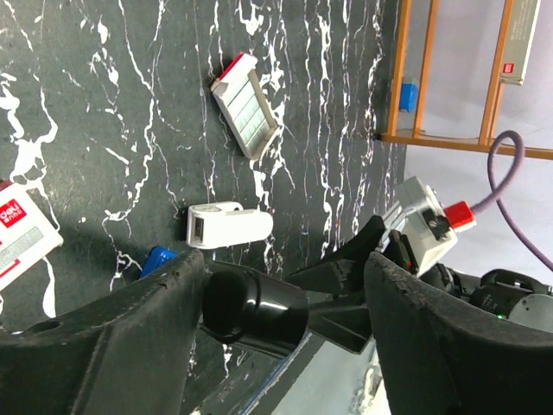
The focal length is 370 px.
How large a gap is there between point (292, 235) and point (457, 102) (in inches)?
20.30

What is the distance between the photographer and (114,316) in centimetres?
7.9

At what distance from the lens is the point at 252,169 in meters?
0.338

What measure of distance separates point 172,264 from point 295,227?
314mm

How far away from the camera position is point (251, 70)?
29.3 cm

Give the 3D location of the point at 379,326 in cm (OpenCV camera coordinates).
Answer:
(3.3, 3.7, 11.6)

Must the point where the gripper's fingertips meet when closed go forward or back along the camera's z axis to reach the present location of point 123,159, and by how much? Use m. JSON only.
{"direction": "forward", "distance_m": 0.077}

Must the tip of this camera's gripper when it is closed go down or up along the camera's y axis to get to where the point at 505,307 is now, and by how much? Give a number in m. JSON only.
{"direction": "down", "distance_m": 0.062}

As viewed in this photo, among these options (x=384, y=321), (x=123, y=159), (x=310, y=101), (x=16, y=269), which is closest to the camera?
(x=384, y=321)

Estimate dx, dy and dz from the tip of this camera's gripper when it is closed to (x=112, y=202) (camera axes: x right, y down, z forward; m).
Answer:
(-0.100, -0.022, 0.076)

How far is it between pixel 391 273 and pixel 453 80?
0.736 metres

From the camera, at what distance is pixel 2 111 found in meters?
0.170

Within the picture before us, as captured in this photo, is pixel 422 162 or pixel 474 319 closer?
pixel 474 319

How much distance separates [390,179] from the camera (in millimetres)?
727

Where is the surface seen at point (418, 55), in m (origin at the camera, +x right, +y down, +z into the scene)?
(0.259, -0.275, 0.668)

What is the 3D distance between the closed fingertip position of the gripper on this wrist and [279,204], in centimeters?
24.1

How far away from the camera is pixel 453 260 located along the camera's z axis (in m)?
0.844

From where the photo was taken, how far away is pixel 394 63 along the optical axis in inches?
23.99

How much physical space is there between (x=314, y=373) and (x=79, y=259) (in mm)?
454

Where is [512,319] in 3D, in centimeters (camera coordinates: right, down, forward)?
(18.5, 8.8, 28.3)

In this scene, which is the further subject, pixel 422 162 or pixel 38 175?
pixel 422 162

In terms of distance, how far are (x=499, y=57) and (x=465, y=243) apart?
1.457 feet

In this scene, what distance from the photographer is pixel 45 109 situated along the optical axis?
0.605 feet

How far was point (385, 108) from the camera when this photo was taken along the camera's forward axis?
24.42 inches

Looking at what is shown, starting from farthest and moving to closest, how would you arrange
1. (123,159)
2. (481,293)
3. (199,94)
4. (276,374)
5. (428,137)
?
(428,137) → (276,374) → (481,293) → (199,94) → (123,159)

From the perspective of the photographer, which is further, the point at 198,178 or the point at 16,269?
the point at 198,178

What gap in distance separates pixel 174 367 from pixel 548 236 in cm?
83.2
